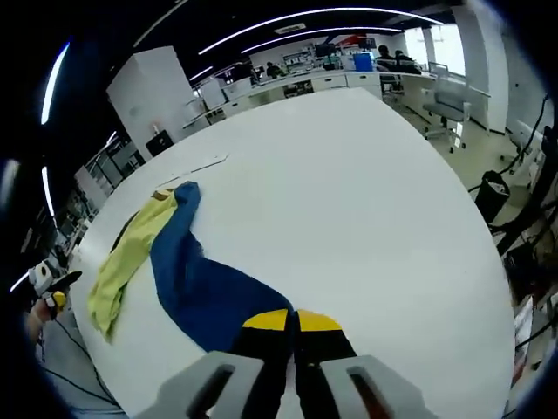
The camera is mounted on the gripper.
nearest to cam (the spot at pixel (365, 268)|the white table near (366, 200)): The spot at pixel (365, 268).
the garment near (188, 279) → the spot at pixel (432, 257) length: 25.4 cm.
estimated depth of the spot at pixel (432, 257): 13.0 cm.
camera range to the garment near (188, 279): 18.0 cm.
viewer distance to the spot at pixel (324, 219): 20.1 cm.
